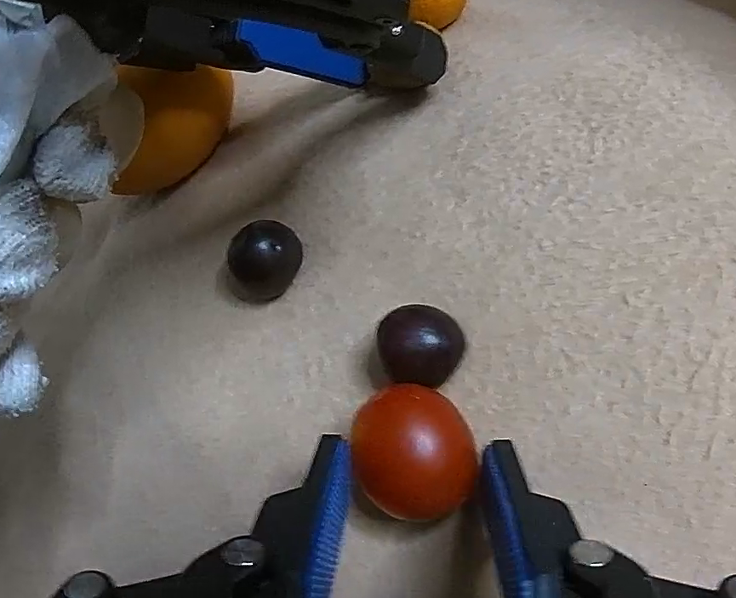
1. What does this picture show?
A gripper with blue-lined jaws is around a shiny red tomato-like item on a beige cloth, with dark round fruits and orange fruits nearby.
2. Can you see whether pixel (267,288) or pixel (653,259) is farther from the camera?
pixel (267,288)
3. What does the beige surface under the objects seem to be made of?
Soft fabric
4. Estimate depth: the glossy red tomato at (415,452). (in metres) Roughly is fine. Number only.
0.11
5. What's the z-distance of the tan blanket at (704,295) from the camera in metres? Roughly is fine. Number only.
0.12
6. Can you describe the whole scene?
A beige, slightly wrinkled cloth fills the view, with a shiny red tomato-like item between two black and blue gripper jaws at the bottom. Two dark purple round items that look like grapes sit just beyond it. At the top left are orange round fruits, part of another black and blue gripper, and what looks like a hand in a white textured glove.
